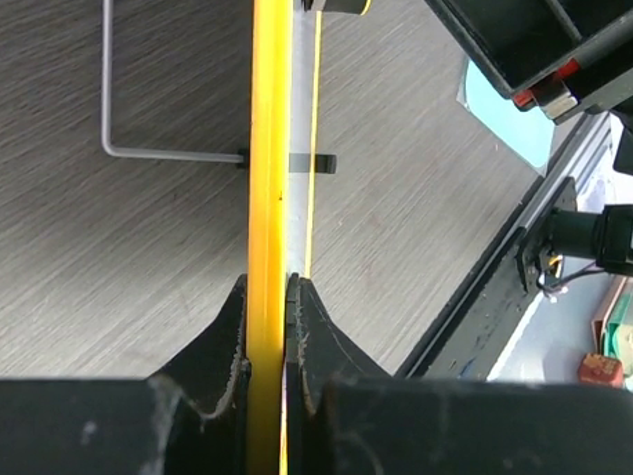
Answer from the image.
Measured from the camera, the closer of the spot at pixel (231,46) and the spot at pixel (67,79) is the spot at pixel (67,79).
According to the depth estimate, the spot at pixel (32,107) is 24.6 centimeters from the camera.
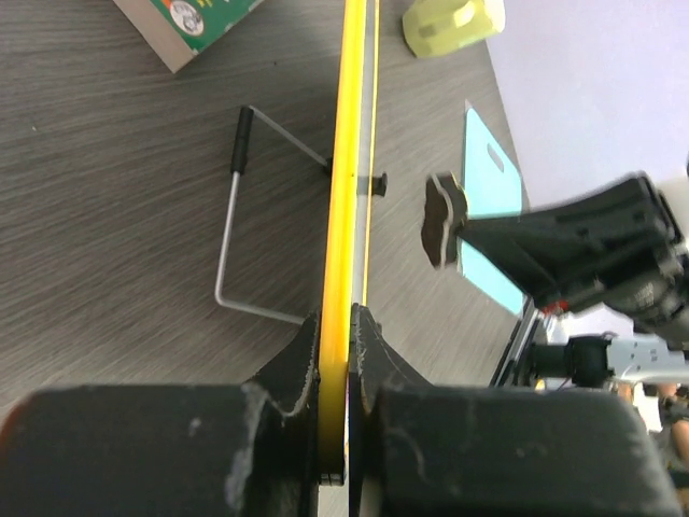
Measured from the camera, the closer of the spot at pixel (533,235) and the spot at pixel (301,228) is the spot at pixel (533,235).
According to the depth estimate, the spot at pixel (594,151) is 83.3 centimeters from the camera.
